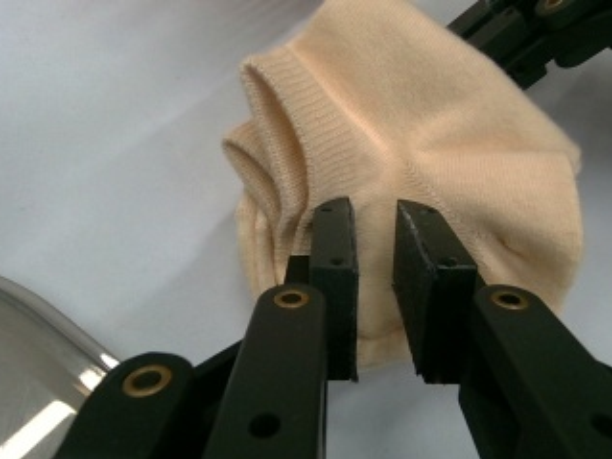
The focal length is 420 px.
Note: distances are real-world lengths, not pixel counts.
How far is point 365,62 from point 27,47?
10.9cm

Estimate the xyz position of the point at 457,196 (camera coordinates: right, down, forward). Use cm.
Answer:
(3.3, -0.7, 8.8)

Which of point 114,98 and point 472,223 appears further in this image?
point 114,98

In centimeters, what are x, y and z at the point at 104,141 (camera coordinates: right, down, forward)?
(-5.8, -2.6, 12.3)

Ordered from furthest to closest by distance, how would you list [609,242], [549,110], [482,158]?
[549,110]
[609,242]
[482,158]

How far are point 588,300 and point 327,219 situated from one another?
10.2 centimetres

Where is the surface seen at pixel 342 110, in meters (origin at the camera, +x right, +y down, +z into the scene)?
(0.008, -0.026, 0.090)

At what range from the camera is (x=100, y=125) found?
125 millimetres

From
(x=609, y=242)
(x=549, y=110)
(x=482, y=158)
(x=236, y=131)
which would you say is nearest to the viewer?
(x=482, y=158)

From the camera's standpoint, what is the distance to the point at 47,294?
0.338ft

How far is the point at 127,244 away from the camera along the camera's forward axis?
0.111 meters

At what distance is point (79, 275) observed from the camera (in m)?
0.106

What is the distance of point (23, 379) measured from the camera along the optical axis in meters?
0.093

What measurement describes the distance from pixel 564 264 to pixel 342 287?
0.046 metres

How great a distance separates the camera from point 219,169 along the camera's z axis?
0.126 meters

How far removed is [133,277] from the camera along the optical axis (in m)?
0.108

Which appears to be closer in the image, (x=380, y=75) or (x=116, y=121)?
(x=380, y=75)

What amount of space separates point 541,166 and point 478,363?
0.143 ft

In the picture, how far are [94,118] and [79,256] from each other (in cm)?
4.4

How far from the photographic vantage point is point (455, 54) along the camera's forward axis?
8.8cm

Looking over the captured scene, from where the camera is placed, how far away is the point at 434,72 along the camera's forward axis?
0.289 feet

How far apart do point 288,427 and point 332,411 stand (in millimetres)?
64
